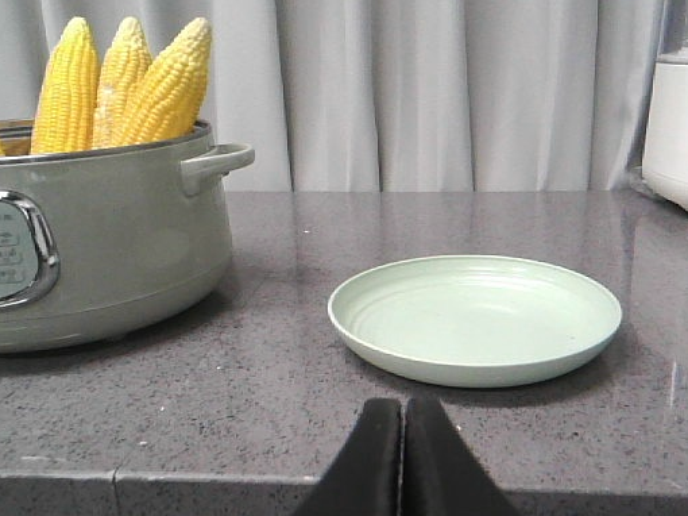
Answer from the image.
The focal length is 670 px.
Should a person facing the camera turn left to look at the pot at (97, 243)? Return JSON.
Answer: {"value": "no"}
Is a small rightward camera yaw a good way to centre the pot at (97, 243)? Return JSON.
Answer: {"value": "no"}
